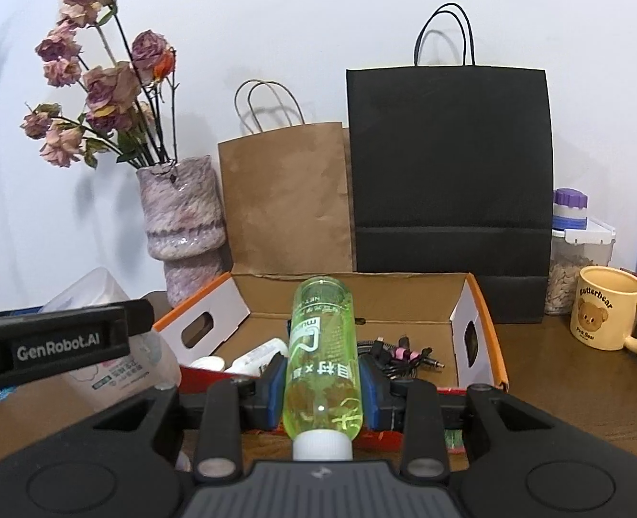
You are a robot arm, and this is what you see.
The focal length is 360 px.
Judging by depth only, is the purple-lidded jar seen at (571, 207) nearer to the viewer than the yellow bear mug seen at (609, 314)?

no

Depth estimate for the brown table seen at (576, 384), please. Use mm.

276 millimeters

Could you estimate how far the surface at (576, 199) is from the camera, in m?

0.362 meters

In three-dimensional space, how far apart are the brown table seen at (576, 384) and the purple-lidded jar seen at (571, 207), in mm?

222 millimeters

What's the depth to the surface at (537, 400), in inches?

10.6 inches

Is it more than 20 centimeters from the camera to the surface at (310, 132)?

yes

